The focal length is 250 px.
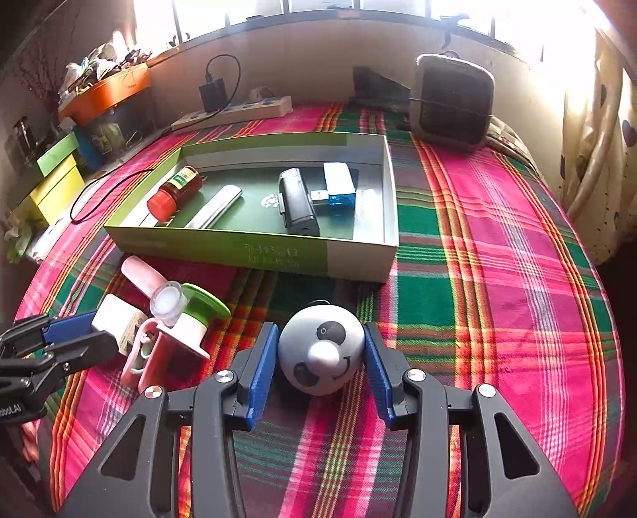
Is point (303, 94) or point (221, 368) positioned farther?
point (303, 94)

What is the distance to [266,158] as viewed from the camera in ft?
0.792

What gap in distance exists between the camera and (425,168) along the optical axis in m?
0.237

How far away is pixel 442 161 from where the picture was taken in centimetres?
24.8

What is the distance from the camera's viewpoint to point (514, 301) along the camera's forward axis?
0.130m

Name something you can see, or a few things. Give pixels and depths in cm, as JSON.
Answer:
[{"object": "green box", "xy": [255, 252], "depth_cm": 14.5}, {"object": "white panda-face ball", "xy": [321, 350], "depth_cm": 9.9}, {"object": "red-capped bottle", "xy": [175, 193], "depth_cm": 19.1}, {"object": "small grey heater", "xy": [452, 101], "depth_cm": 22.2}, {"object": "white square charger", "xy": [116, 319], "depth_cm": 11.9}]

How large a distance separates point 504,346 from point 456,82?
0.298 m

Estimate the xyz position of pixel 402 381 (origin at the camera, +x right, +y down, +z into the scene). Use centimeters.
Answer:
(3.0, 4.0, 7.6)

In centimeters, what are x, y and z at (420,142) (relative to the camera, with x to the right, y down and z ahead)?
(14.3, -17.3, 28.5)

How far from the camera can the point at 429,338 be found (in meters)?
0.124

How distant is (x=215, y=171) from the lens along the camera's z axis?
0.251m

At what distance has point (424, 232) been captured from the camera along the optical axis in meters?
0.175

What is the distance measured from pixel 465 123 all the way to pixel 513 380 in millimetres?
301

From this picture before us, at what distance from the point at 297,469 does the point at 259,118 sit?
1.556ft

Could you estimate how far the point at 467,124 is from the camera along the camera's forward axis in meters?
0.236

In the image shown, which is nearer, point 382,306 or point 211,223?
point 382,306

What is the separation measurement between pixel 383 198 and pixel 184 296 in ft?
0.548

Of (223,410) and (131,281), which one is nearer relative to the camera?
(223,410)
